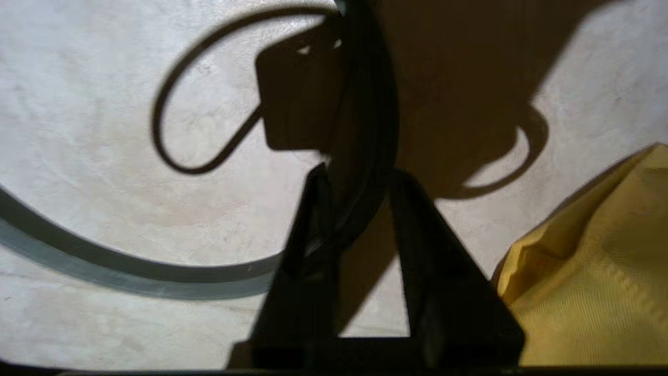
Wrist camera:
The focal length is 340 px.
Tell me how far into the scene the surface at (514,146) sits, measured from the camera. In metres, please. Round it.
It's about 0.18 m away.
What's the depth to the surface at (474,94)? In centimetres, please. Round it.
Estimated at 17 cm.
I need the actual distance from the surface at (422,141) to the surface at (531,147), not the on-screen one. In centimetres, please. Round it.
approx 6 cm
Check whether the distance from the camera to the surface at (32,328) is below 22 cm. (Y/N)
N
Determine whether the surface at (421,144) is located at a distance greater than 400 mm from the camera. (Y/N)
N
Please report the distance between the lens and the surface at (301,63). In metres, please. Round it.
Around 0.16 m.
